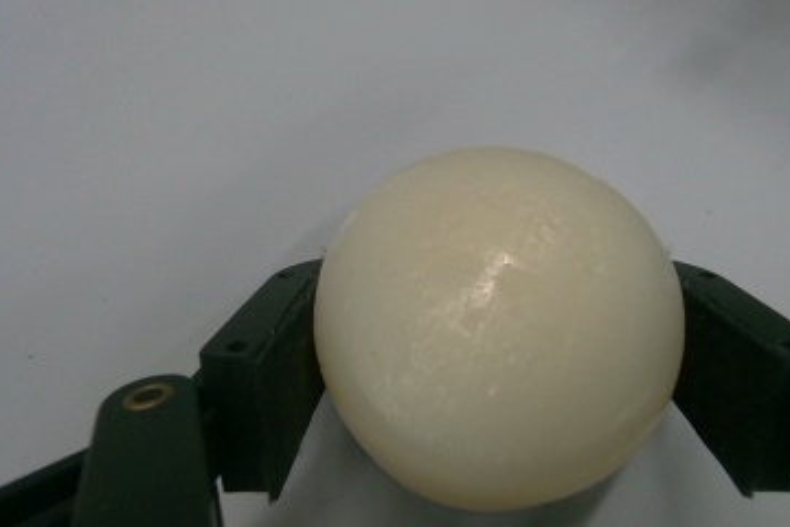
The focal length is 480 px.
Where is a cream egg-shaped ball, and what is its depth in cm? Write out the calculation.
Location: (501, 301)
Endpoints: (324, 370), (677, 281)
Span in the image = √((677 - 324)² + (370 - 281)²) = 364 px
Physical span ≈ 5.9 cm
Depth = focal length · physical span / span in the image = 480 · 5.9 / 364 = 7.8 cm
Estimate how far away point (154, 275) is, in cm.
11.8
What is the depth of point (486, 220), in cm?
7.6
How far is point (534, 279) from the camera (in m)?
0.072
